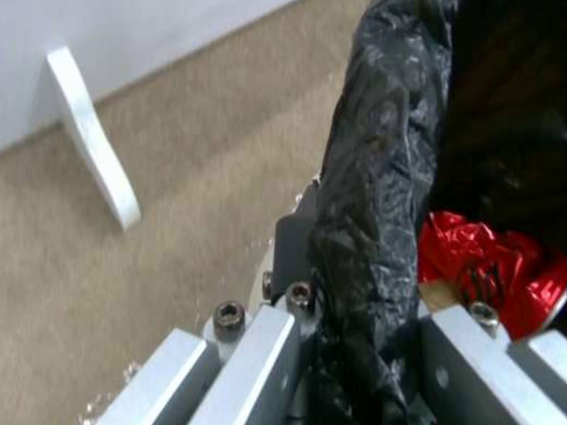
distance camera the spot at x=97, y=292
42.0 cm.
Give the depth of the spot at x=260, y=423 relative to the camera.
7.2 cm.
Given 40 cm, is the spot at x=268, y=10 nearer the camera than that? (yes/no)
No.
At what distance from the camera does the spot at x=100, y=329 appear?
40.8 cm.
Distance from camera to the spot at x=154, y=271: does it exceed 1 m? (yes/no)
No.
